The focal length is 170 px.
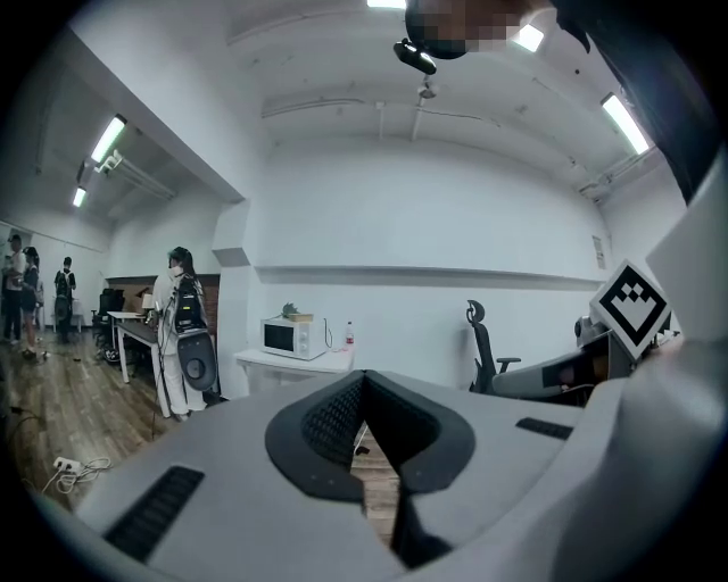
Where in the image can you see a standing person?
[182, 331]

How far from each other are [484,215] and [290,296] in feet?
6.93

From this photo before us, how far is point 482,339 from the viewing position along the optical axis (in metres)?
1.02

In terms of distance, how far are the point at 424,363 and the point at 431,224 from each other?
1293 mm

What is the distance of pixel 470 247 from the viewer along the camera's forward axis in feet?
4.66

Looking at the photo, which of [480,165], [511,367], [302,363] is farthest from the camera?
[480,165]

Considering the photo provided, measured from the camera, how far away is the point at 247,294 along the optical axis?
4.837ft

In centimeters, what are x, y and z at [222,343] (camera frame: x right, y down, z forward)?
(-144.2, 56.4, 143.9)

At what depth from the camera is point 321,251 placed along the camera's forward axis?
4.884 ft

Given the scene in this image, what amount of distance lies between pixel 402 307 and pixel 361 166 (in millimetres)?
1504

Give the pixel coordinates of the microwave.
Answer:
(292, 339)

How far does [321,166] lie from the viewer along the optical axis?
1604 millimetres

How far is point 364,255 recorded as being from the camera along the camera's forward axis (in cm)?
146.2

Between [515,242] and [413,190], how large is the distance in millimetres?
1198

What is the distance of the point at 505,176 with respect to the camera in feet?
4.88

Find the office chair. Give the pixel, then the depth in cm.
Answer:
[485,346], 101.5 cm

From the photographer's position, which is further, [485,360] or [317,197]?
[317,197]

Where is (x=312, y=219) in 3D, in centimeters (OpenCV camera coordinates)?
(-47.5, -66.0, 153.0)

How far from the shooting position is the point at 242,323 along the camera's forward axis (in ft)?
4.74

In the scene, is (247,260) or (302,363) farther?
(247,260)
